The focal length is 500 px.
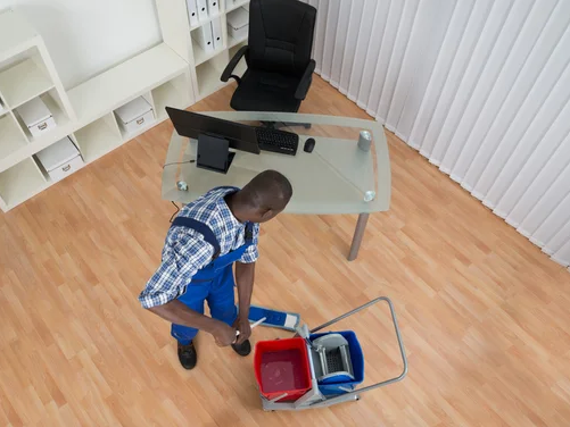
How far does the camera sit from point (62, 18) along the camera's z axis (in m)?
3.25

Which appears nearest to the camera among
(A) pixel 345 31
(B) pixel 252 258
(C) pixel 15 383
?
(B) pixel 252 258

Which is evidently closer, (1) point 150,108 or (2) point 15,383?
(2) point 15,383

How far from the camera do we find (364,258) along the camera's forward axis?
351 cm

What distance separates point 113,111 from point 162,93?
57 centimetres

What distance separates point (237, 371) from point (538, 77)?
2468 millimetres

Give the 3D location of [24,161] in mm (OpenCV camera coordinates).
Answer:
(-1956, -389, 3701)

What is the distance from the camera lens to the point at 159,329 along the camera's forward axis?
3.20m

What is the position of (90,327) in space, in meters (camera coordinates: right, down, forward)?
(-1.25, 0.73, 3.19)

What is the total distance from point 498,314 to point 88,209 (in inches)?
115

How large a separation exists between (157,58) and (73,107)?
2.47ft

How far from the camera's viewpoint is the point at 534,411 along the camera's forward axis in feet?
9.97

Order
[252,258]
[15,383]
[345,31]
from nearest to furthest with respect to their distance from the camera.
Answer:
1. [252,258]
2. [15,383]
3. [345,31]

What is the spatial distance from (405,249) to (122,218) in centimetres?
203

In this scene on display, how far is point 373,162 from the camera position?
3022 mm

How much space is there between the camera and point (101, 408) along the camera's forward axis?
2.94 meters

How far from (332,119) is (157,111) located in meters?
1.61

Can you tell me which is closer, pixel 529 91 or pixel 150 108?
pixel 529 91

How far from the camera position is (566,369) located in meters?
3.18

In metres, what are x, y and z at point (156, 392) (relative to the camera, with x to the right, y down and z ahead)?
(-0.77, 1.08, 3.00)

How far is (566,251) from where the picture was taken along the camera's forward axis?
3.46 metres

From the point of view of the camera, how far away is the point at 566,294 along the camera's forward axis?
135 inches

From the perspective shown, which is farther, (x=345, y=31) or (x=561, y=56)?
(x=345, y=31)
